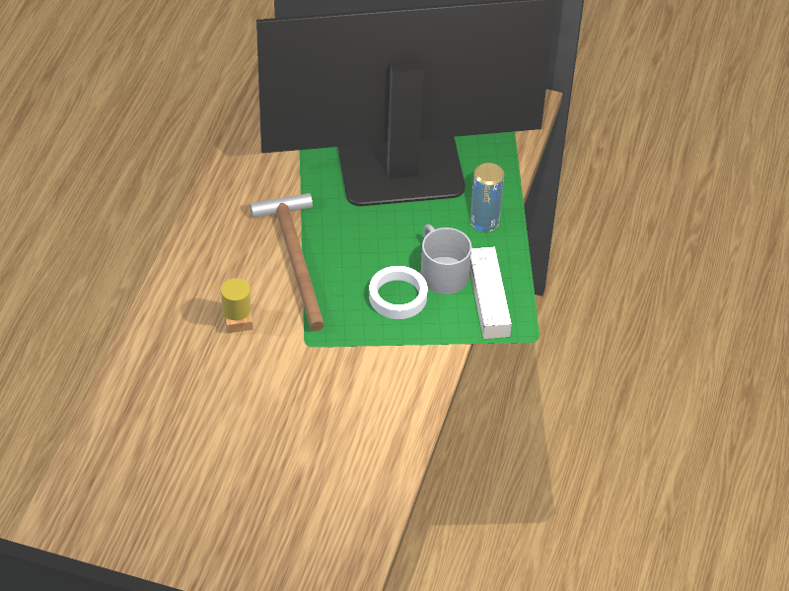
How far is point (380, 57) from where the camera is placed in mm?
3388

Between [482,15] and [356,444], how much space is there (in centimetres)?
76.8

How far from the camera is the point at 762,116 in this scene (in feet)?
15.240

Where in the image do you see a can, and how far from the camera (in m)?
[486,197], 3.450 m

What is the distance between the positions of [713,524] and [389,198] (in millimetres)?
973

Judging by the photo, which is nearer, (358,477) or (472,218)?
(358,477)

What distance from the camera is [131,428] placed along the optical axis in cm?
323.0

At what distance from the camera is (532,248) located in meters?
4.167

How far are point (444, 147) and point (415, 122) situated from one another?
171 millimetres

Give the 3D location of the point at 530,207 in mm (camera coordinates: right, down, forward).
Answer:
(283, -184, 4071)

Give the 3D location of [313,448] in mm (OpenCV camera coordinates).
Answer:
(-134, 253, 3215)

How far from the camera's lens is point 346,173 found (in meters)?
3.596

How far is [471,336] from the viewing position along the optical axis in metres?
3.373

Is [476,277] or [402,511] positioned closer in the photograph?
[402,511]

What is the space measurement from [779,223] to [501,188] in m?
1.195

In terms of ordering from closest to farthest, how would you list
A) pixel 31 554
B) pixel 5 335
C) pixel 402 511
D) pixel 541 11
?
pixel 31 554, pixel 402 511, pixel 541 11, pixel 5 335

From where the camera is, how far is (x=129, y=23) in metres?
4.794

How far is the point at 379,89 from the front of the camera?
3.447 m

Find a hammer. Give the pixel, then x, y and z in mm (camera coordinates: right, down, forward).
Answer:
[294, 248], at (-177, -83, 3456)
